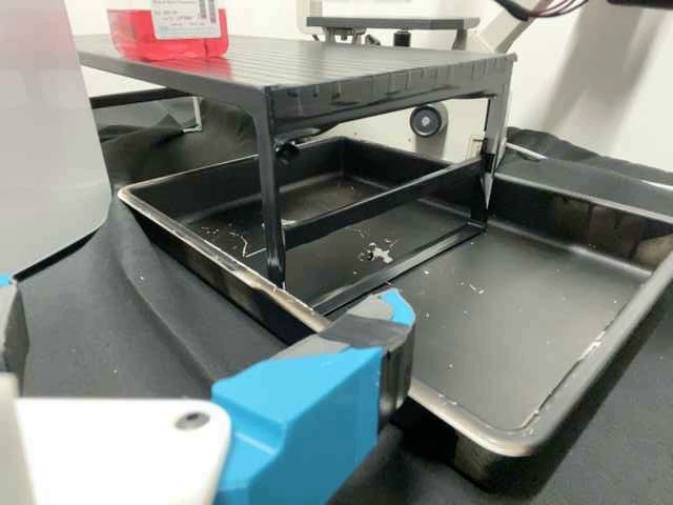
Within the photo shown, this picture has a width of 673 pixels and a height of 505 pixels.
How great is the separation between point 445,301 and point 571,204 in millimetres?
145

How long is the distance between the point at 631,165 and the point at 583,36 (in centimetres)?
16.5

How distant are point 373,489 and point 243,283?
0.14m

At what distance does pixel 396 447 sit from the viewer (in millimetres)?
221

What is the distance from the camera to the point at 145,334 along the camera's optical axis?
0.28m

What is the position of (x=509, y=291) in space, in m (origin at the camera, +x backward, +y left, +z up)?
(-0.334, -0.124, -0.027)

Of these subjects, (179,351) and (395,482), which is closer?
(395,482)

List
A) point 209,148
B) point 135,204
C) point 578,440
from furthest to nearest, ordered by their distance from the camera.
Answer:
point 209,148 → point 135,204 → point 578,440

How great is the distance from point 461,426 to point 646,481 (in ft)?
0.32

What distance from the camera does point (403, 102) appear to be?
28.7cm

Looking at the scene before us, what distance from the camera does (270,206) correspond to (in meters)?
0.25

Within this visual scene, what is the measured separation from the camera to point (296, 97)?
23.2 centimetres

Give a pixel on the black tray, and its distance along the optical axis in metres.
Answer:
(211,264), 0.309 metres

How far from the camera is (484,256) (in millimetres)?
378

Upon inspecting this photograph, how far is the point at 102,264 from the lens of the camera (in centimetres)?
34.5

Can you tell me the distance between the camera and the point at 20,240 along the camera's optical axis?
340mm

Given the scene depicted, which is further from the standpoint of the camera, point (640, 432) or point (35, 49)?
point (35, 49)

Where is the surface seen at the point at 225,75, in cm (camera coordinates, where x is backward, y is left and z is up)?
(-26.3, 6.0, 9.9)
